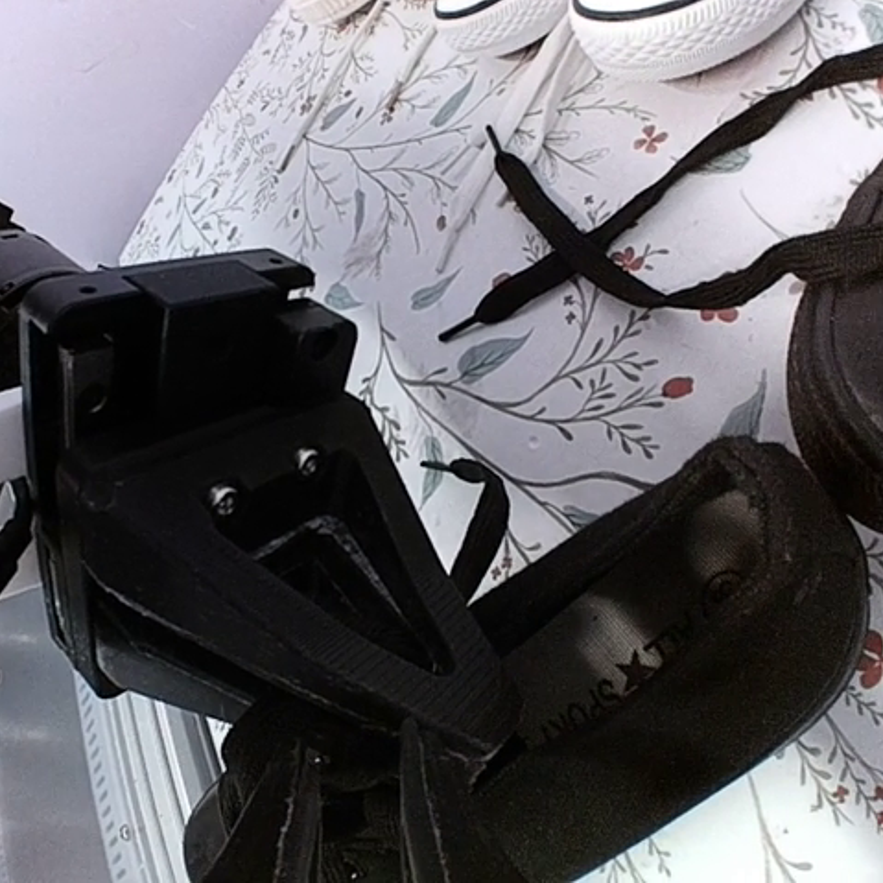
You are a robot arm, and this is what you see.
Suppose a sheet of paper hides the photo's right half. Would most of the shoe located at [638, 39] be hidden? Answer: yes
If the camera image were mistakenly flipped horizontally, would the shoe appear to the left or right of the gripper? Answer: left
